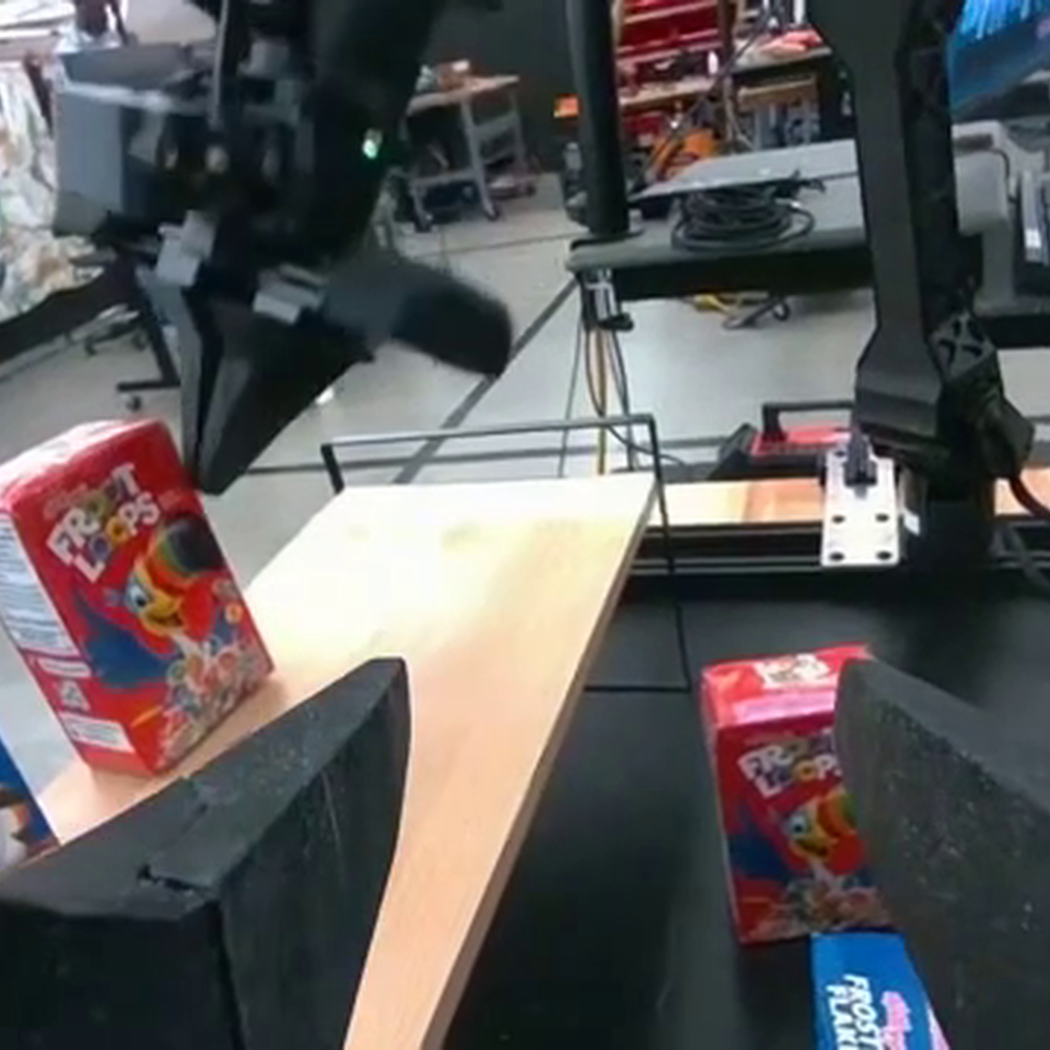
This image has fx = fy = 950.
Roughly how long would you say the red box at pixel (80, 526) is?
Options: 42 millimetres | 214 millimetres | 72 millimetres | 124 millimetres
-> 124 millimetres
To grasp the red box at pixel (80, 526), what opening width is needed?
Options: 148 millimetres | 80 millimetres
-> 80 millimetres
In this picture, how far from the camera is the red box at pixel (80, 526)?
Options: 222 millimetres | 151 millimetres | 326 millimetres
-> 326 millimetres
